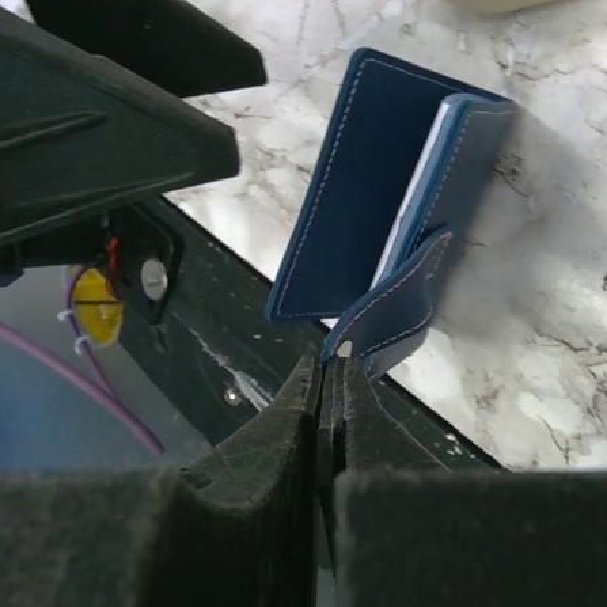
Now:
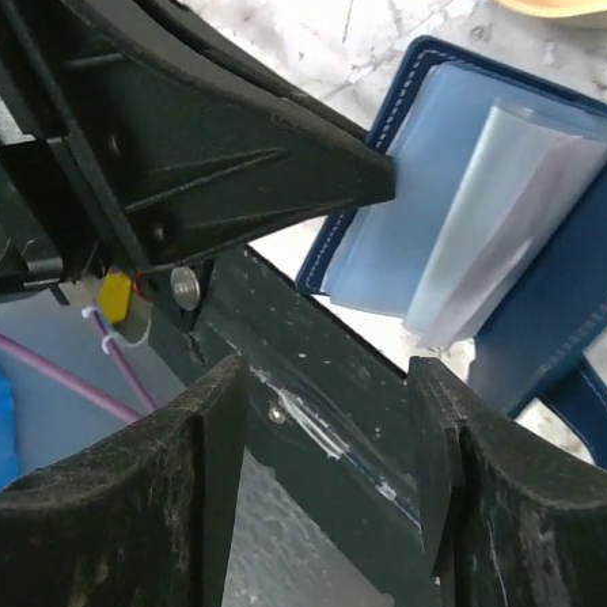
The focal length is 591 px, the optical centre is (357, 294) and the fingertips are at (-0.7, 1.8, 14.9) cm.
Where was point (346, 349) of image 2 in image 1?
[297, 326]
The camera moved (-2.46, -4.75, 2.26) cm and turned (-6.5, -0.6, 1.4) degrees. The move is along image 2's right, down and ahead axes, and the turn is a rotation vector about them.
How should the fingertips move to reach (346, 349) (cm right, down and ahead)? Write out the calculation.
In image 1: (297, 326)
Lens distortion: small
Without the rotation = (297, 326) rotated by (6.5, 0.6, -1.4) degrees = (303, 260)
Parallax in y = 260 - 349 = -89 px
Pixels from centre = 260 - 294 = -34 px
Depth = (focal length * move down - pixels from centre * move ahead) / parallax = (591 * (-4.75) - (-34) * 2.26) / (-89) = (-2807.25 - (-76.84)) / (-89) = -2730.41 / (-89) = 30.7 cm
Right of the camera = (x - centre x) * depth / focal length = (346 - 357) * 30.7 / 591 = -0.6 cm
Down from the camera = (y - centre y) * depth / focal length = (349 - 294) * 30.7 / 591 = 2.9 cm
Offset = (right, down, depth) - fingertips = (-0.6, 2.9, 30.7) - (-0.7, 1.8, 14.9) = (0.1, 1.1, 15.8) cm
Is that point where the fingertips would close? no
